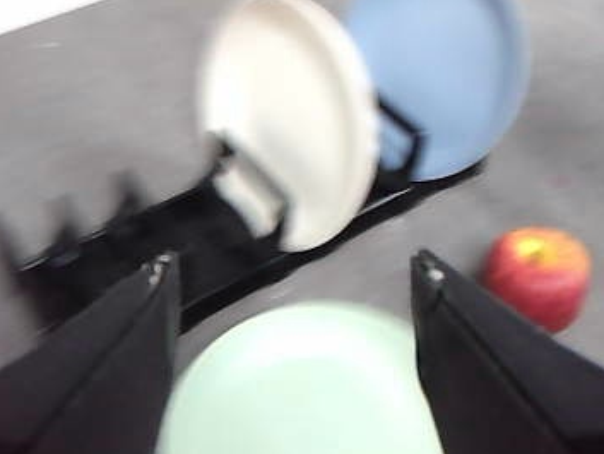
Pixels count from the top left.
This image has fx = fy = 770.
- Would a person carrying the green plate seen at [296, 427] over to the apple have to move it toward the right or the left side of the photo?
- Right
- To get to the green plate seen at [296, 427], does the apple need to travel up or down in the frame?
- Down
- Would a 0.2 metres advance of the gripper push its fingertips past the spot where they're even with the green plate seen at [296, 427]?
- No
